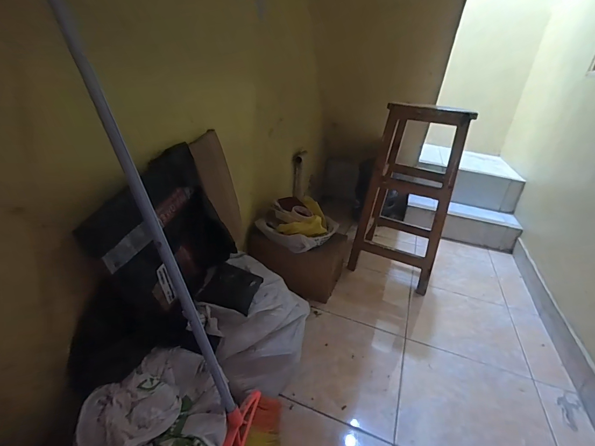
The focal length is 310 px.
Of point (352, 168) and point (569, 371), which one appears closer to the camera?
point (569, 371)

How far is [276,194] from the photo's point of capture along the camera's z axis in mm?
1611

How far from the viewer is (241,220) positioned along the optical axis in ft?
3.527

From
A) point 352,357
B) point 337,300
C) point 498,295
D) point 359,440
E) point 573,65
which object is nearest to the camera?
point 359,440

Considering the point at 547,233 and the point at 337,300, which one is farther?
the point at 547,233

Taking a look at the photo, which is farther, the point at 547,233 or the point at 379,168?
the point at 547,233

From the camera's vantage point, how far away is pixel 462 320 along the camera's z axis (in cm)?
124.7

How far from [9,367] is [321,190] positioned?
1858mm

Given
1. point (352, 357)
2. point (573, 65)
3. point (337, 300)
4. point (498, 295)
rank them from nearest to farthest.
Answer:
point (352, 357), point (337, 300), point (498, 295), point (573, 65)

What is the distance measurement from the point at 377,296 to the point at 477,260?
65.1cm

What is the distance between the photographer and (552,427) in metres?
0.872

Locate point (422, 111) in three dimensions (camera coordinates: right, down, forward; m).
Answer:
(0.470, -0.421, 1.181)

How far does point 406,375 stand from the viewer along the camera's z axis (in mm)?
985

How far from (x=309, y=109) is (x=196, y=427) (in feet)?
5.300

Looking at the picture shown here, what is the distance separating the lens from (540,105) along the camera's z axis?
6.668 feet

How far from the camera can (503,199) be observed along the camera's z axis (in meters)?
1.984

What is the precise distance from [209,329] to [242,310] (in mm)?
93

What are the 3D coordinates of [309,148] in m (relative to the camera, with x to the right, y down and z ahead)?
(0.075, -0.485, 2.023)

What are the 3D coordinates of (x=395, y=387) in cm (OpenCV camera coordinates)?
(29.6, 49.6, 94.4)

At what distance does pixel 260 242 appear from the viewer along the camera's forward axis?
1.250m

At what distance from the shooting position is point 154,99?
2.445 feet

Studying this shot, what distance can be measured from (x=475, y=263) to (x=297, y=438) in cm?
137.5

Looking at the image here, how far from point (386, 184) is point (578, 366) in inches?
35.34
